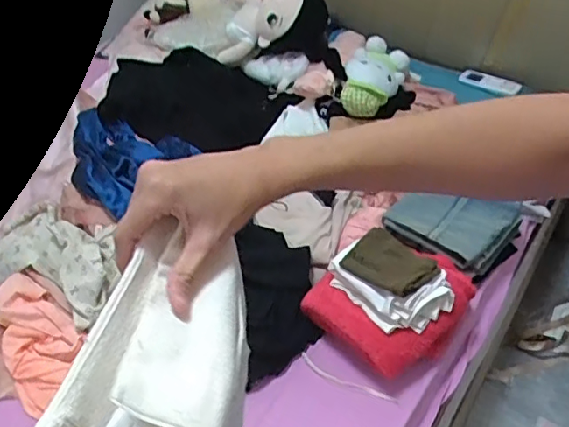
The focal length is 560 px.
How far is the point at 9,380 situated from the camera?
40.78 inches

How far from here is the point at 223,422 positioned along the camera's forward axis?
343 millimetres

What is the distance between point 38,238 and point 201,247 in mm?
940

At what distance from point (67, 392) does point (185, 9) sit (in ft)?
5.18

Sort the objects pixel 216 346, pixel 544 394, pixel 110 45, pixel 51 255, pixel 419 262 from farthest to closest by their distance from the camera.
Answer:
pixel 110 45
pixel 544 394
pixel 51 255
pixel 419 262
pixel 216 346

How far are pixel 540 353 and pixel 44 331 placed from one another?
1246 millimetres

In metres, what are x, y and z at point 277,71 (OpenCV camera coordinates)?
(-0.020, -0.378, 1.487)

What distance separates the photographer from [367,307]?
982 millimetres

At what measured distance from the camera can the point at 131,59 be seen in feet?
5.06

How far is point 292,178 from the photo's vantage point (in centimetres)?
40.1

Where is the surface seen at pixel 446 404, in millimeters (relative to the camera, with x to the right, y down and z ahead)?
(311, 367, 1072)

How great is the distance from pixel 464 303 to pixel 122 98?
1.06 meters

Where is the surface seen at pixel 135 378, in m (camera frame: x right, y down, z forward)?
(-0.089, 0.098, 0.333)

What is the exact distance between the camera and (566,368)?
1.47 meters

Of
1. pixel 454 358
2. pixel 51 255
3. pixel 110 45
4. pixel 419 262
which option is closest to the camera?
pixel 419 262

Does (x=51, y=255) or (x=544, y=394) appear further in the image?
(x=544, y=394)

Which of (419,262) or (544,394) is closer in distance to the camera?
(419,262)

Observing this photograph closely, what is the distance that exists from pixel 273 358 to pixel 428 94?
2.623ft

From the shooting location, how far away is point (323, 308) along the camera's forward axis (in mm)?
1008

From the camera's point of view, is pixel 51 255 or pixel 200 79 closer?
pixel 51 255

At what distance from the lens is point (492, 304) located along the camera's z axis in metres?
1.18

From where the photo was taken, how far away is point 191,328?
374mm

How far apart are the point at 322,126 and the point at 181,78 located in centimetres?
43.0
